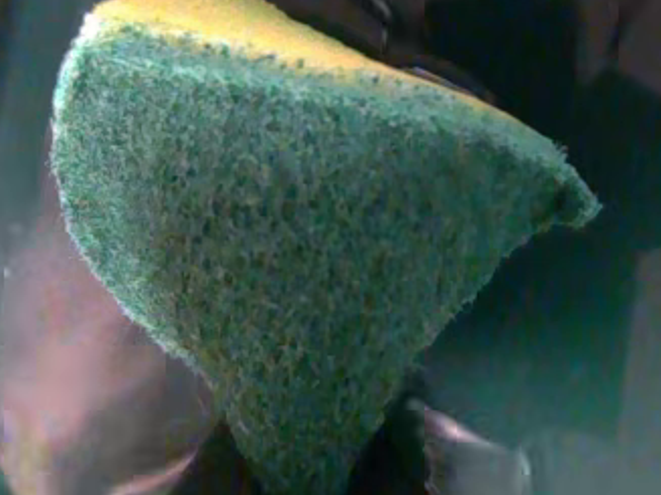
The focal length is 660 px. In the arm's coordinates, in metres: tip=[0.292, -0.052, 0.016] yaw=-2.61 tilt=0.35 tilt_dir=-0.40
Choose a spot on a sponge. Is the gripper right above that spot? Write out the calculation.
Sponge: at (306, 194)
Where the gripper would land: (293, 425)
Offset right in the image ~ 0.006 m
Offset up in the image ~ 0.038 m
Image right, in the arm's axes = (cos(yaw), sin(yaw)) = (cos(-2.61), sin(-2.61)) = (-0.862, -0.507)
Image up, in the arm's axes = (-sin(yaw), cos(yaw)) = (0.507, -0.862)
Move = offset right * image right + offset up * image up = 0.006 * (-0.862, -0.507) + 0.038 * (0.507, -0.862) = (0.014, -0.036) m
Target = tip + move = (0.292, -0.052) + (0.014, -0.036) = (0.306, -0.088) m
Length of the move = sqrt(0.014**2 + (-0.036)**2) = 0.039 m
Lined up (within 0.02 m)? 0.039 >= 0.02, so no
